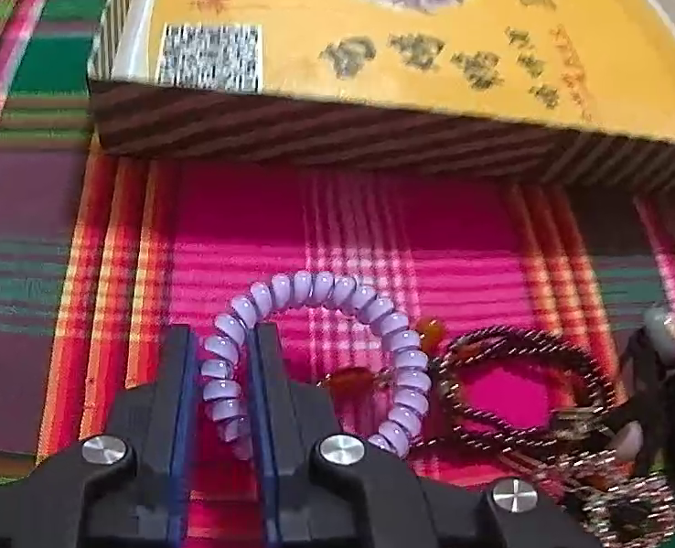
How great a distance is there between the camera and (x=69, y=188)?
0.160m

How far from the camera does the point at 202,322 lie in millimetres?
149

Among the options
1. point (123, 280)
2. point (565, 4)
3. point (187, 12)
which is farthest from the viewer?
point (565, 4)

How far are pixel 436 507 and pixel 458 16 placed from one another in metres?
0.223

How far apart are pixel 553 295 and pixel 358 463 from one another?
0.122m

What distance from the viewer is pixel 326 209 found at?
0.176m

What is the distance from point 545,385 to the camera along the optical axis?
0.162m

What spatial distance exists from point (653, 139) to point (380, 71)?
10.8 centimetres

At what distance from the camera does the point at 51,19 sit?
0.638 ft

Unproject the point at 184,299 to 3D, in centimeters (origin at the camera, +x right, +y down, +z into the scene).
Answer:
(-4.2, 0.8, 15.1)

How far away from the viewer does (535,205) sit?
7.68 inches

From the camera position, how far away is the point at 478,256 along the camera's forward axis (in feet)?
0.588

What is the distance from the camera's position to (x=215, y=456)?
13.3 centimetres

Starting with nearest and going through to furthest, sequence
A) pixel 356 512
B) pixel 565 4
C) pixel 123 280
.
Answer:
pixel 356 512, pixel 123 280, pixel 565 4

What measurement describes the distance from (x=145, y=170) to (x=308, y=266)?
0.060 m

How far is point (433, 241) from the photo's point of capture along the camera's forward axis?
0.586 feet

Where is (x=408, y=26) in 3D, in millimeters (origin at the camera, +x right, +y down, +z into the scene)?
(34, -104, 225)

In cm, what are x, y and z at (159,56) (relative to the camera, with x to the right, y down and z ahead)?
(-6.5, -8.1, 19.1)

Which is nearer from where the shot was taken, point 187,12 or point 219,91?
point 219,91

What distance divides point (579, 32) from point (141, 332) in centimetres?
25.3

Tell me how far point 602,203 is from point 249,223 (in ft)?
0.450

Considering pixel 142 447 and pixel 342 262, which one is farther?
pixel 342 262

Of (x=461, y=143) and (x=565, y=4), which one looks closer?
(x=461, y=143)
